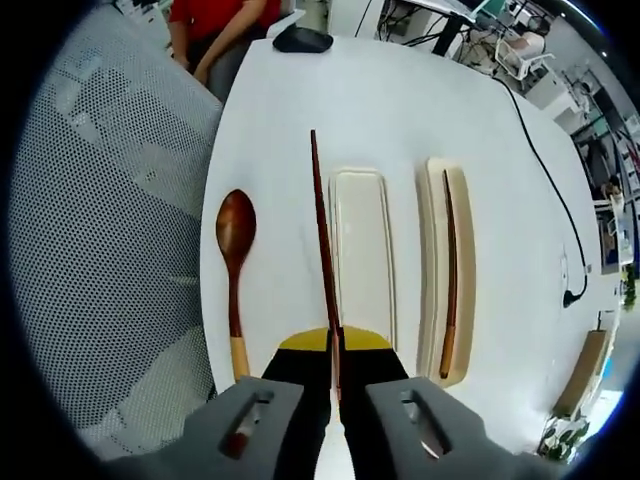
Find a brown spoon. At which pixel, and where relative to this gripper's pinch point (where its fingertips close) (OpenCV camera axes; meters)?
(235, 262), offset (-0.097, -0.030, 0.048)

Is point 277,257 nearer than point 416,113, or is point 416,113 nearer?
point 277,257

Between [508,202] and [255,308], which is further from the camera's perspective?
[508,202]

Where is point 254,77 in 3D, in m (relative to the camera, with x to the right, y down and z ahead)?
(-0.111, -0.229, 0.231)

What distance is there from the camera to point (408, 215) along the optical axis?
0.20 metres

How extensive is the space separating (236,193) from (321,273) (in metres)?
0.11

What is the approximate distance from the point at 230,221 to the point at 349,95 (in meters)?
0.21

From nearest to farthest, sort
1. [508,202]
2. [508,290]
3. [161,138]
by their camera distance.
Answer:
[161,138] → [508,290] → [508,202]

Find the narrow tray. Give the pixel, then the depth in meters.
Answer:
(464, 270), 0.186 meters

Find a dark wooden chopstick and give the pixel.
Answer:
[321, 240]

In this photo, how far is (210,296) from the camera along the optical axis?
0.17 m

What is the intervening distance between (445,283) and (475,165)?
6.69 inches

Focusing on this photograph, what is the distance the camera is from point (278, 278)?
18.3 centimetres

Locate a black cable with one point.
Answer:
[547, 172]

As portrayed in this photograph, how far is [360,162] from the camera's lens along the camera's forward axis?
0.695 feet

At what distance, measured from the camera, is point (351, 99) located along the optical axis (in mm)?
231

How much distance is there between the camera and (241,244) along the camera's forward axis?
0.581ft

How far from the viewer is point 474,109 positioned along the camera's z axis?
25.8 centimetres

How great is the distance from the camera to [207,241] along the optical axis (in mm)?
183

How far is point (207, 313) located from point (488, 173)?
15.13 inches

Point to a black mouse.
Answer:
[303,38]

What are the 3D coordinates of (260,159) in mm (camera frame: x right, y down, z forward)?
(-73, -79, 204)
